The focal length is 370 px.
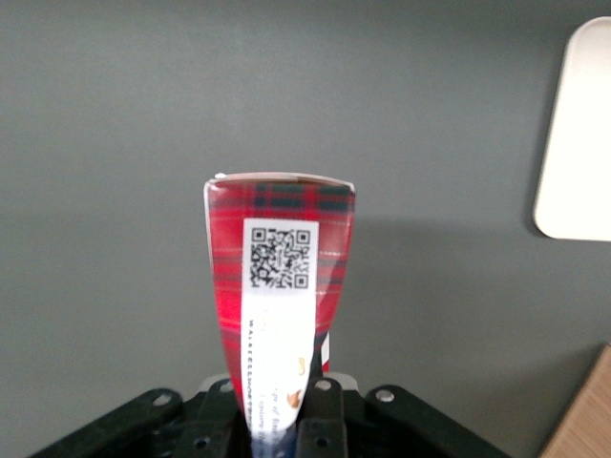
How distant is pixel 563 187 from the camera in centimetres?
48.0

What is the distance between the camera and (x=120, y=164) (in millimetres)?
467

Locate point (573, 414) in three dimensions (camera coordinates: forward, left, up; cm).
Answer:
(55.9, -40.2, -27.4)

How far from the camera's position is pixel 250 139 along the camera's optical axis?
46.2 centimetres

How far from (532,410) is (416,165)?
0.42 metres

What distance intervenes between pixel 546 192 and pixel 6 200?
0.70 m

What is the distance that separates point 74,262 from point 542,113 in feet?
2.10

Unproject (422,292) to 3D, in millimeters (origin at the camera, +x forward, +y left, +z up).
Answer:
(514, -159, -81)

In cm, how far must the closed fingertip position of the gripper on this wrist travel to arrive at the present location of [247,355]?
7.6

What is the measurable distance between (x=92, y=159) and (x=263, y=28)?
268 millimetres

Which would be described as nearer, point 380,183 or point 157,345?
point 380,183

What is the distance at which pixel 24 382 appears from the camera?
54.2 cm

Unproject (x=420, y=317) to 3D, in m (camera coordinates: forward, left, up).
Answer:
(0.524, -0.159, -0.118)

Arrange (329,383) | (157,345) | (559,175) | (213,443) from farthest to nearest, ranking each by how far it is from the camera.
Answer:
(157,345), (559,175), (329,383), (213,443)

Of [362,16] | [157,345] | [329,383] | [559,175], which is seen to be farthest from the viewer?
[157,345]

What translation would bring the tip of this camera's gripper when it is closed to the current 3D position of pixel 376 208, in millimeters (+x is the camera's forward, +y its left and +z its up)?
(322, -102, 86)

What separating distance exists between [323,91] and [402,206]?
17.7cm

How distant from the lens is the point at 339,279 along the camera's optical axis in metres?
0.09

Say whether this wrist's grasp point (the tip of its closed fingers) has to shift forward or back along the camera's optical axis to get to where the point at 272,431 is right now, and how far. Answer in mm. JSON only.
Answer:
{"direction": "back", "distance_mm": 69}

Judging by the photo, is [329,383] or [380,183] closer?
[329,383]

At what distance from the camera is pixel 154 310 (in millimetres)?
517

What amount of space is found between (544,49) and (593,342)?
0.41 meters

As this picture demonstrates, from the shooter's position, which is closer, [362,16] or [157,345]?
[362,16]

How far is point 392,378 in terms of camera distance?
54.8cm

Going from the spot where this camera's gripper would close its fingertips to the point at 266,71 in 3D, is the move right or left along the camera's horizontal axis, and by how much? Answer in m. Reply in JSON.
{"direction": "left", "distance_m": 0.037}

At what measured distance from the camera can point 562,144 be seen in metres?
0.47

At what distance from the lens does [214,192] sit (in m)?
0.09
